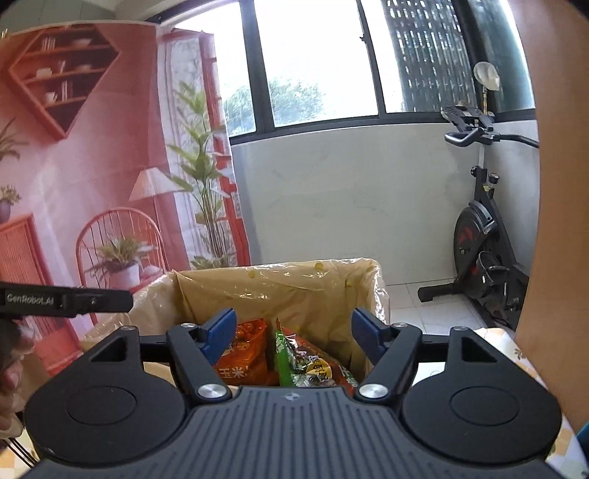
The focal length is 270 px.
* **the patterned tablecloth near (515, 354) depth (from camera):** 34.4 centimetres
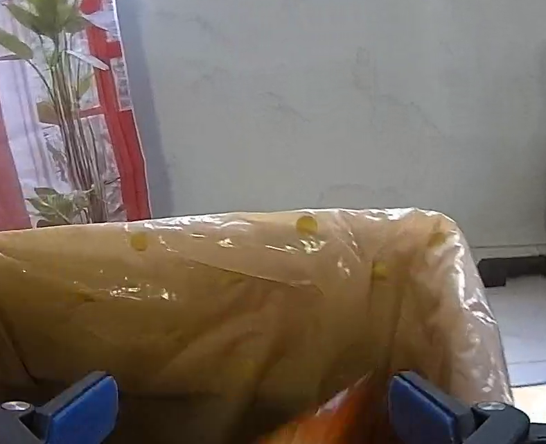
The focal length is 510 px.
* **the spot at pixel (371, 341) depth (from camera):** 24.1 centimetres
